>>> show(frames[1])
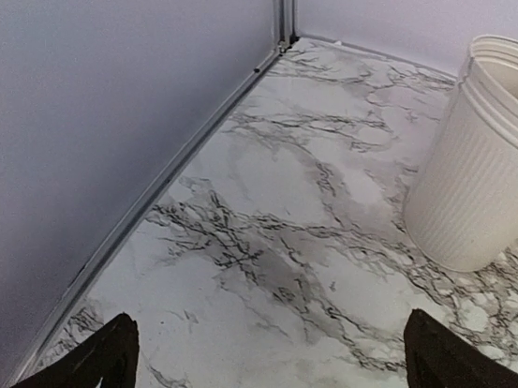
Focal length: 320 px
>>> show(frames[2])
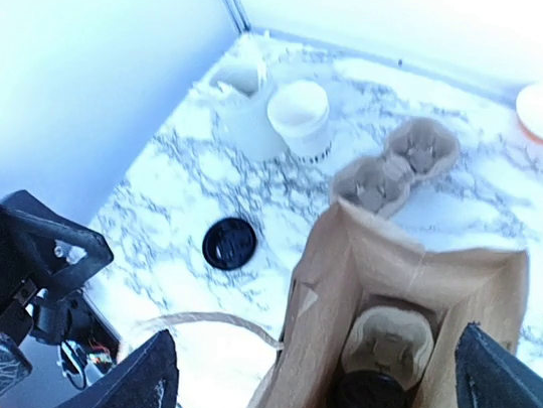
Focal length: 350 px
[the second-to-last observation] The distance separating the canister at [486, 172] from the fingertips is 14.9 cm.
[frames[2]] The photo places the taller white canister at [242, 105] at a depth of 48.6 cm.
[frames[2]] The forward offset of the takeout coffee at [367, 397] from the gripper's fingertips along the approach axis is 10.6 cm.
